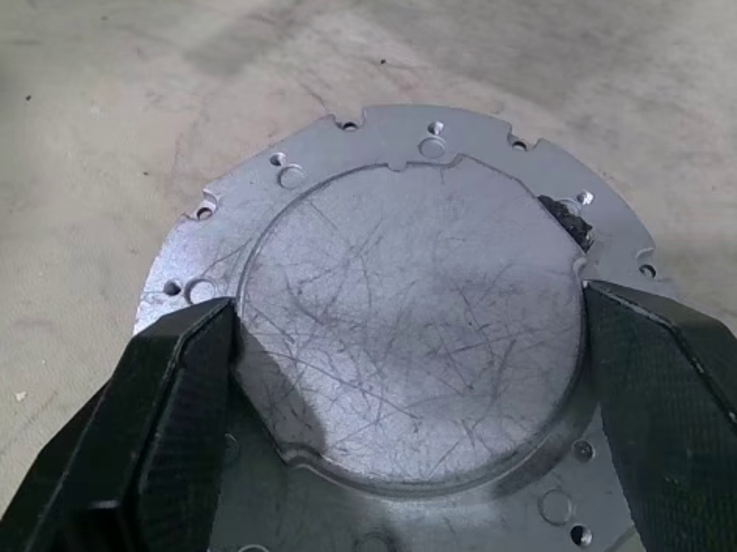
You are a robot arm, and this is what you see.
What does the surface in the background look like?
It is a pale beige surface with darker smudges and a few small specks.
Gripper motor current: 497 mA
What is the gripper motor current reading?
497 mA
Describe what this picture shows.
A scratched, round grey metal part with small holes around its rim sits between two black gripper fingers above a pale, smudged surface.
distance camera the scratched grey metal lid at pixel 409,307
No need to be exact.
100 mm
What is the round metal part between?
Two black gripper fingers
